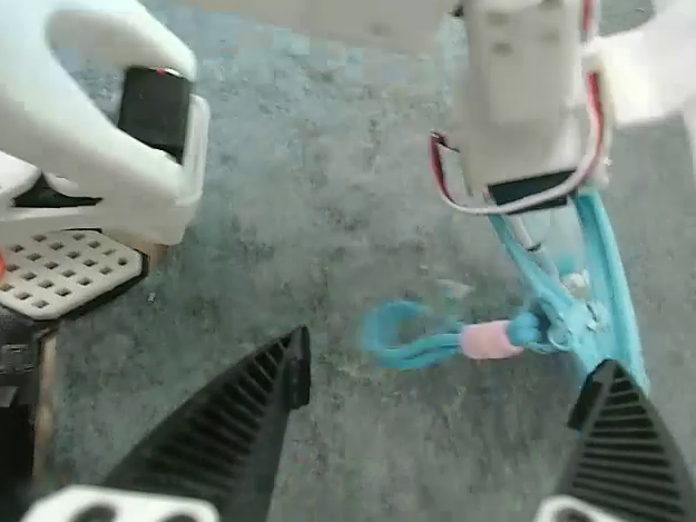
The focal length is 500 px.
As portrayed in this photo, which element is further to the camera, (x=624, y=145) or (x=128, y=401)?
(x=624, y=145)

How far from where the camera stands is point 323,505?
284mm

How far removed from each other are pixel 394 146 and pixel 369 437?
0.20 meters

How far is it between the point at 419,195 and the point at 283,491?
0.690ft

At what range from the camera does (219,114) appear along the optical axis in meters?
0.32

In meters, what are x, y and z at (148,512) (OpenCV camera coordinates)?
(-0.028, 0.035, 0.070)

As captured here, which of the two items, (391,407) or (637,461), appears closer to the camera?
(637,461)

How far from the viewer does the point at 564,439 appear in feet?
1.16

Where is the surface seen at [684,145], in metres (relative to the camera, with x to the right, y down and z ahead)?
(0.324, -0.112, 0.480)

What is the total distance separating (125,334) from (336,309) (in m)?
0.12

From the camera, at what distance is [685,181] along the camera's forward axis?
1.535ft

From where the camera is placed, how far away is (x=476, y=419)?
33.1 cm

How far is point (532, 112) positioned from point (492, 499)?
254 millimetres

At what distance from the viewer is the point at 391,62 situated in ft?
1.24

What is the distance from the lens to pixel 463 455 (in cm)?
32.2

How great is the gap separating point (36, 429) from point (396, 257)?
0.22 metres

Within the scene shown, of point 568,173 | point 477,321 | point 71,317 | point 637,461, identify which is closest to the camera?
point 637,461

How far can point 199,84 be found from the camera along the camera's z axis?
1.052 ft

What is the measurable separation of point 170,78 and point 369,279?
176 millimetres

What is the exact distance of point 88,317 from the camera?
0.27 meters

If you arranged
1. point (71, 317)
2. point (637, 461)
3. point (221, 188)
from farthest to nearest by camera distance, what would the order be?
point (221, 188), point (71, 317), point (637, 461)

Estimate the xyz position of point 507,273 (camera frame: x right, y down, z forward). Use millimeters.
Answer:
(118, 9, 370)

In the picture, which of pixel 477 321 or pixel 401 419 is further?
pixel 477 321
